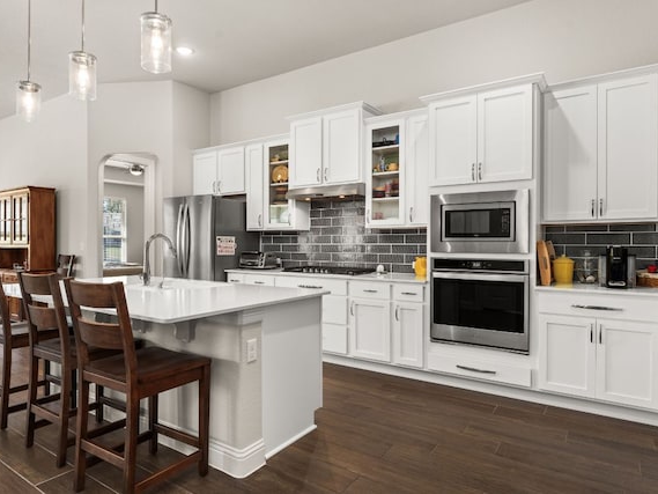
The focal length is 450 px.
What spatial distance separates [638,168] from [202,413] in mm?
3306

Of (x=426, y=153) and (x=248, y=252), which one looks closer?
(x=426, y=153)

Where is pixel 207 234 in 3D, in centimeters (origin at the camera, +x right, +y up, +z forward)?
(-141, 15, 514)

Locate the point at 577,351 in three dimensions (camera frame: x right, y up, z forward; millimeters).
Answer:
(1760, -738, 3220)

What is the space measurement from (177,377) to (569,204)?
9.97 feet

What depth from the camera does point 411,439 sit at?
2.76 meters

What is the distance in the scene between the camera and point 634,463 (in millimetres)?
2508

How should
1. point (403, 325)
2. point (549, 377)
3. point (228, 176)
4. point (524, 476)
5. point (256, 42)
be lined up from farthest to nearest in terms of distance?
point (228, 176) → point (256, 42) → point (403, 325) → point (549, 377) → point (524, 476)

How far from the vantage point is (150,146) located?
589 centimetres

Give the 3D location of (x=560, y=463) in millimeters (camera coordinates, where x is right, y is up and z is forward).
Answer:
(1267, -1186, 2489)

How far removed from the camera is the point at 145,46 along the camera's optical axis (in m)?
2.31

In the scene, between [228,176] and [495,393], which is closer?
[495,393]

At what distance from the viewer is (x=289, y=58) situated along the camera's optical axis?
5153mm

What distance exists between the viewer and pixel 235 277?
514cm

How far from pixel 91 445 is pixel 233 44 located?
4.13 metres

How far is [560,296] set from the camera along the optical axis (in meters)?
3.29

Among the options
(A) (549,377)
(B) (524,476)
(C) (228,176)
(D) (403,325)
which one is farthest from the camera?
(C) (228,176)

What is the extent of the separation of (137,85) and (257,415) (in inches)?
202

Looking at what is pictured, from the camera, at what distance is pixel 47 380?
293 centimetres

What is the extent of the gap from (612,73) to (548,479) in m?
2.77

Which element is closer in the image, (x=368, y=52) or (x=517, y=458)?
(x=517, y=458)

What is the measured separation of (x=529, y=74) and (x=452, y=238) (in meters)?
1.48

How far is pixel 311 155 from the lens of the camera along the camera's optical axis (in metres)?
4.78
